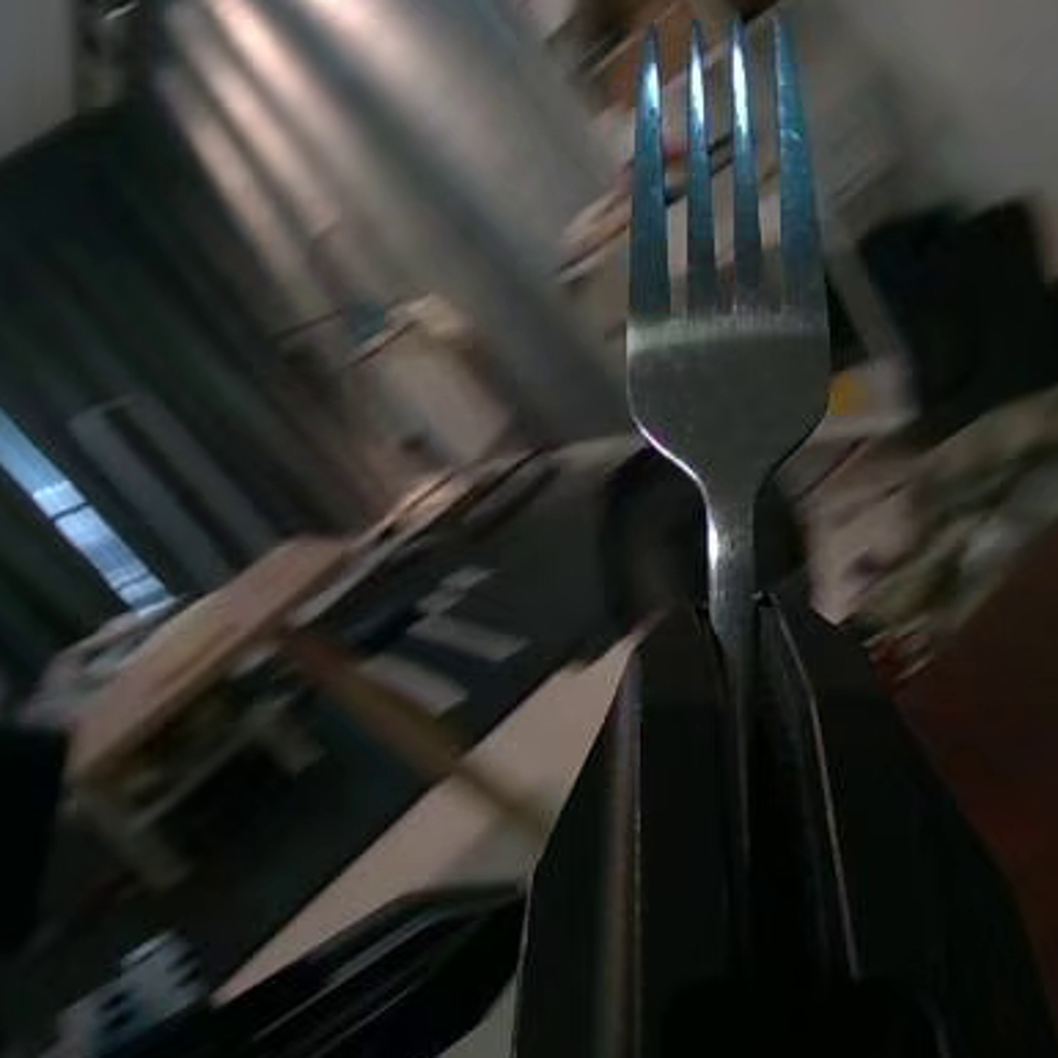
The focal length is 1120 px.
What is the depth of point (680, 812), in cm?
7.5
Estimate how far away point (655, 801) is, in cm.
7.6
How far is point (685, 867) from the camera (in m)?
0.07
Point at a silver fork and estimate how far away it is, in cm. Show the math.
Position in the image: (729, 366)
Opposite edges: (627, 370), (828, 370)
Span in the image = 828 - 627 = 201 px
Physical span ≈ 2.3 cm
Depth = focal length × physical span / span in the image = 1120 × 2.3 / 201 = 12.8 cm
